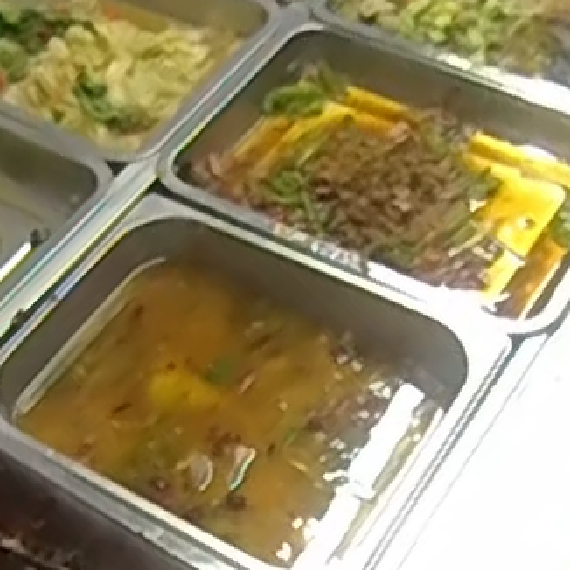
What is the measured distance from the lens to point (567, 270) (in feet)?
2.90

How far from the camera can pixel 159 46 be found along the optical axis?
1107mm

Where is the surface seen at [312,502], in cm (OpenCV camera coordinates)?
(1.9, 15.4, 79.0)

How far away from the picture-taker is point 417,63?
1.07 m

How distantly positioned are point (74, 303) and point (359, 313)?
220 mm

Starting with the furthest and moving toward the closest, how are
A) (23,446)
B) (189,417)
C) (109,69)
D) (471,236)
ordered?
(109,69), (471,236), (189,417), (23,446)

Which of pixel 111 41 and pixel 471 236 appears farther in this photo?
pixel 111 41

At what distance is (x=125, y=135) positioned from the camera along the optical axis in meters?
1.03

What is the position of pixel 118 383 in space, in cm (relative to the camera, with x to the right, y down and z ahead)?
(-12.9, 7.6, 85.9)

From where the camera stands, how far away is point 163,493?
0.79 metres

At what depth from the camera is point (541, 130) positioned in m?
1.02

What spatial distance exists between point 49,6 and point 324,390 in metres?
0.54

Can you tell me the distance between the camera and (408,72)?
3.523 feet

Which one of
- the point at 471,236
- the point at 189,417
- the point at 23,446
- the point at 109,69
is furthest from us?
the point at 109,69

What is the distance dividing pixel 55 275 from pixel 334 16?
39.6 cm

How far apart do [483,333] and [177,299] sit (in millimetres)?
241

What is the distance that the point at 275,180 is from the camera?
0.99 meters

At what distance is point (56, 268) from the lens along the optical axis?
86.3cm

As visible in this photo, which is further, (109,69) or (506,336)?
(109,69)

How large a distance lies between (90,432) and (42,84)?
14.98 inches

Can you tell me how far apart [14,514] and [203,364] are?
196mm

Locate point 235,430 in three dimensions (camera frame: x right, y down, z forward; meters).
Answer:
(-0.037, 0.108, 0.826)
